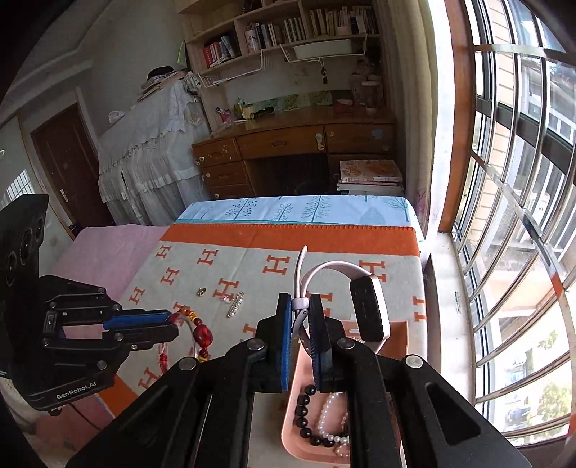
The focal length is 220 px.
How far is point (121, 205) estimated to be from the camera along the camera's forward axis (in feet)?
5.36

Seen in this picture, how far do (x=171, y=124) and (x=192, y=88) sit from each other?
0.28 metres

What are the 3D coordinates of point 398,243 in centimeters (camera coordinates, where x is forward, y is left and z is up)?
(39.3, -19.3, 0.7)

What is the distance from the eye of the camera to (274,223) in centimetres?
51.1

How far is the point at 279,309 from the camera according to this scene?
0.10m

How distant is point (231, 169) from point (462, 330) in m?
1.42

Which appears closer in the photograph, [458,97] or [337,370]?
[337,370]

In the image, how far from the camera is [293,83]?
124.1 cm

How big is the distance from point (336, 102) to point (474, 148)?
1.04 m

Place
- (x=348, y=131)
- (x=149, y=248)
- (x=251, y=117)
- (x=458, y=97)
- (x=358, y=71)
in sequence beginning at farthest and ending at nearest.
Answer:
(x=251, y=117) → (x=358, y=71) → (x=348, y=131) → (x=149, y=248) → (x=458, y=97)

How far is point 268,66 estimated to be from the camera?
3.824 ft

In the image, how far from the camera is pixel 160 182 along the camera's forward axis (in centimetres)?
133.3

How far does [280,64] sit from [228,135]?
2.249 ft

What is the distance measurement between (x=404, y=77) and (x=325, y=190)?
36.41 inches

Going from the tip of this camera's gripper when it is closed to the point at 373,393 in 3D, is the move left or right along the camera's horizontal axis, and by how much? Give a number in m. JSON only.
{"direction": "right", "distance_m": 0.023}

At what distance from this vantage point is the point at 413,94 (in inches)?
17.70

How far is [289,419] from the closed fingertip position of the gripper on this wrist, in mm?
172

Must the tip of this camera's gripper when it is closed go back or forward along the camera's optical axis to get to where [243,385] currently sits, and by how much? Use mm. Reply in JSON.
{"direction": "back", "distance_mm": 68}

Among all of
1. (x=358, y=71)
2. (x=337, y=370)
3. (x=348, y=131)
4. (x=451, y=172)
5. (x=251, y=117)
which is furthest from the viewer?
(x=251, y=117)

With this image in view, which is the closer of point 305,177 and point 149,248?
point 149,248

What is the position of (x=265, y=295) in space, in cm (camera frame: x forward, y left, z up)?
(37.0, 5.5, -8.3)

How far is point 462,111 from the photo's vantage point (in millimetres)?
478

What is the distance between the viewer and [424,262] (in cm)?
79.5

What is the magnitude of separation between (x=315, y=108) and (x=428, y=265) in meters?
1.18

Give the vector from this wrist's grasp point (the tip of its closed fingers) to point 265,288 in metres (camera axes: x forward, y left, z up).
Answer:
(0.252, 0.058, -0.035)

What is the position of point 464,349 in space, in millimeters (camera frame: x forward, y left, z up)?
(491, -523, -321)

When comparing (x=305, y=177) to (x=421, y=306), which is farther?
(x=305, y=177)
